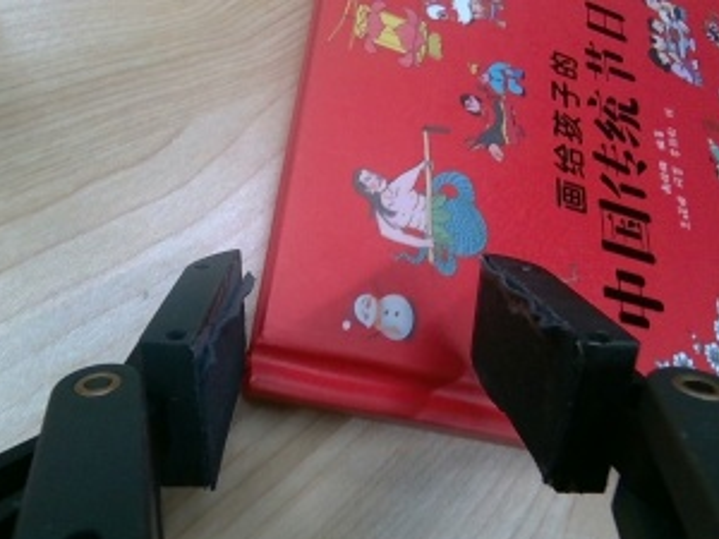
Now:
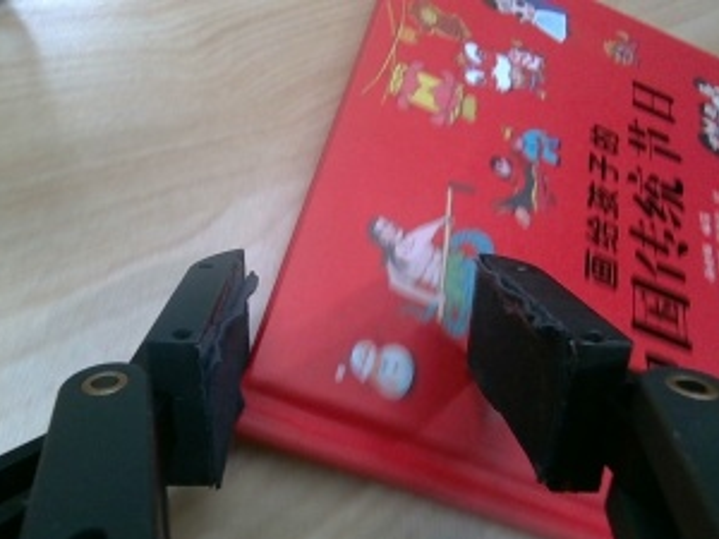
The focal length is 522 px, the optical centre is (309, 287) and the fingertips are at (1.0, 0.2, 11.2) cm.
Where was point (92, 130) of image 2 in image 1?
[41, 51]
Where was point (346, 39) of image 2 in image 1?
out of view
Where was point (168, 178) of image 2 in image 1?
[125, 97]
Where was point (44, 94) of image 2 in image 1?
out of view
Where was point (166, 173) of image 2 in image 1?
[122, 92]
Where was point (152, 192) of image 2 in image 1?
[110, 111]
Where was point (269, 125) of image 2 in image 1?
[223, 42]
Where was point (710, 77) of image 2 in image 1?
out of view
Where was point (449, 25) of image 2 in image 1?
out of view
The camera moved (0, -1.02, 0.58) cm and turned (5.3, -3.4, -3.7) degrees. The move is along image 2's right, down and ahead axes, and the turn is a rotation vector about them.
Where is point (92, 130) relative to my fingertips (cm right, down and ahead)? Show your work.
In image 1: (41, 51)
Lens distortion: small
Without the rotation = (41, 51) rotated by (-5.3, 3.4, 3.7) degrees = (101, 98)
Shift in y = 98 − 130 = -32 px
Pixels from centre = 98 − 287 = -189 px
Depth = (focal length × move down − pixels from centre × move ahead) / shift = (522 × (-1.02) − (-189) × 0.58) / (-32) = (-532.44 − (-109.62)) / (-32) = -422.82 / (-32) = 13.2 cm
Right of the camera = (x − centre x) × depth / focal length = (92 − 309) × 13.2 / 522 = -5.5 cm
Down from the camera = (y − centre y) × depth / focal length = (130 − 287) × 13.2 / 522 = -4.0 cm
From the fingertips = (right, down, depth) − fingertips = (-5.5, -4.0, 13.2) − (1.0, 0.2, 11.2) = (-6.5, -4.2, 2.0) cm
Is that point where the fingertips would close? no
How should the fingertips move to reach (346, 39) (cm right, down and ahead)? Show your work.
In image 1: out of view, so can't triangulate
Depth by eye ≈ 15.6 cm
Right of the camera = (x − centre x) × depth / focal length = (346 − 309) × 15.6 / 522 = 1.1 cm
Down from the camera = (y − centre y) × depth / focal length = (39 − 287) × 15.6 / 522 = -7.4 cm
From the fingertips = (right, down, depth) − fingertips = (1.1, -7.4, 15.6) − (1.0, 0.2, 11.2) = (0.1, -7.6, 4.4) cm
Is that point where the fingertips would close? no
